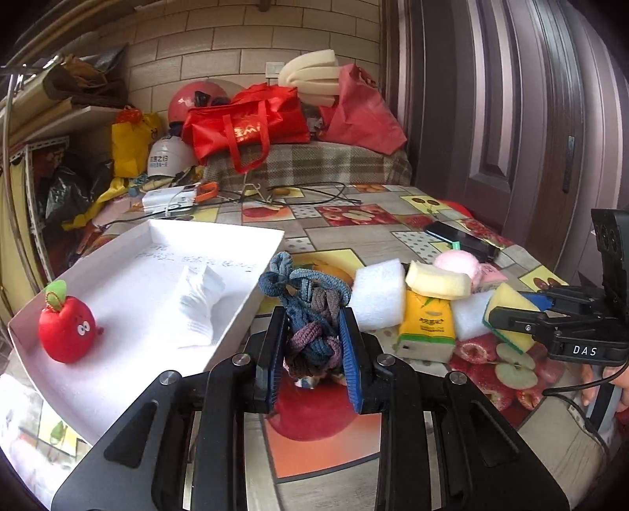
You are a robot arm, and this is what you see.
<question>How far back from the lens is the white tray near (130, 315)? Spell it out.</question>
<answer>Twenty centimetres</answer>
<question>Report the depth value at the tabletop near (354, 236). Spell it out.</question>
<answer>Forty-one centimetres</answer>
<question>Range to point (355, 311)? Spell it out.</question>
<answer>Twenty-one centimetres</answer>
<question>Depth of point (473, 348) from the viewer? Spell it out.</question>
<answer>Nineteen centimetres</answer>
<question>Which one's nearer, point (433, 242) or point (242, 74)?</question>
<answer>Point (433, 242)</answer>
